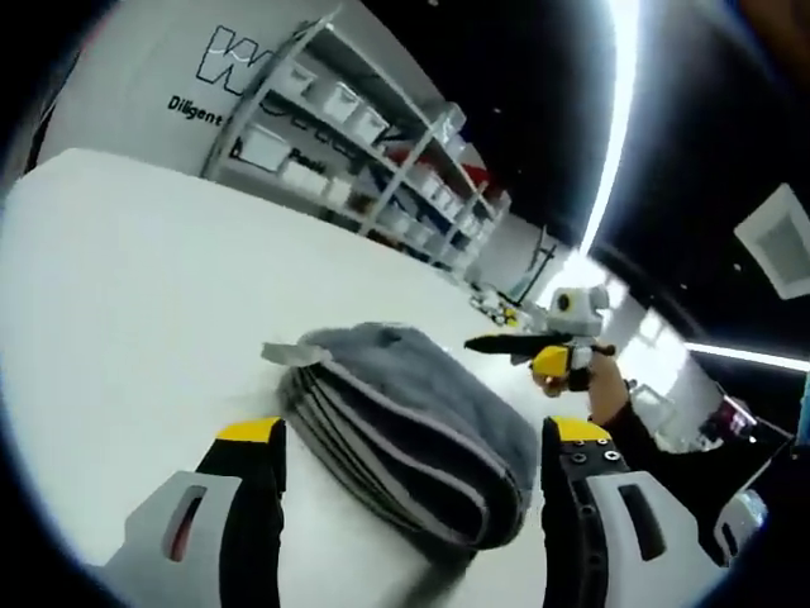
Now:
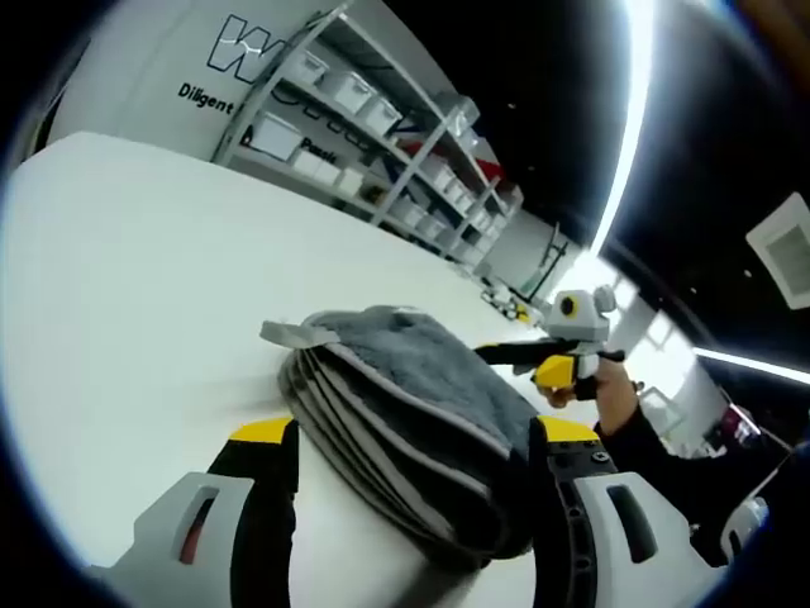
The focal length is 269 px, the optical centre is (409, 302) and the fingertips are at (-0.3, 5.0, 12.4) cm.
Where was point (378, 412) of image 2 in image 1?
[370, 421]
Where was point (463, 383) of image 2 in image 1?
[447, 392]
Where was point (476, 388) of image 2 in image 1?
[459, 396]
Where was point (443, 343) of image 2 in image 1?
[428, 356]
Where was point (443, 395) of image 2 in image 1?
[428, 404]
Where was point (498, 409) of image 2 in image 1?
[479, 415]
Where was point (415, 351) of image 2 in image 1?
[402, 364]
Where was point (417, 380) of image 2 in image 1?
[403, 391]
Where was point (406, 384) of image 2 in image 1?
[394, 395]
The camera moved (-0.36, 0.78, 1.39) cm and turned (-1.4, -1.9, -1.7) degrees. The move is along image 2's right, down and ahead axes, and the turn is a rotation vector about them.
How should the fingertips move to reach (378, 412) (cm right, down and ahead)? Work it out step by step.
In image 1: (370, 421)
Lens distortion: small
Corrected for the turn = (370, 421) rotated by (1.4, 1.9, 1.7) degrees = (376, 412)
Parallax in x = 376 - 378 = -2 px, too small to triangulate
Estimated depth ~ 12.5 cm
Right of the camera ~ -1.5 cm
Down from the camera ~ 5.5 cm
Offset = (right, down, depth) - fingertips = (-1.5, 5.5, 12.5) - (-0.3, 5.0, 12.4) = (-1.2, 0.5, 0.1) cm
Between the fingers? yes
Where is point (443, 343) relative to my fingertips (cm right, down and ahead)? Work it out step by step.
In image 1: (428, 356)
Lens distortion: small
Corrected for the turn = (428, 356) rotated by (1.4, 1.9, 1.7) degrees = (435, 350)
Parallax in x = 435 - 443 = -8 px, too small to triangulate
Estimated depth ~ 20.9 cm
Right of the camera = (x - centre x) * depth / focal length = (443 - 409) * 20.9 / 269 = 2.6 cm
Down from the camera = (y - centre y) * depth / focal length = (343 - 302) * 20.9 / 269 = 3.2 cm
Offset = (right, down, depth) - fingertips = (2.6, 3.2, 20.9) - (-0.3, 5.0, 12.4) = (2.9, -1.8, 8.5) cm
Between the fingers? no
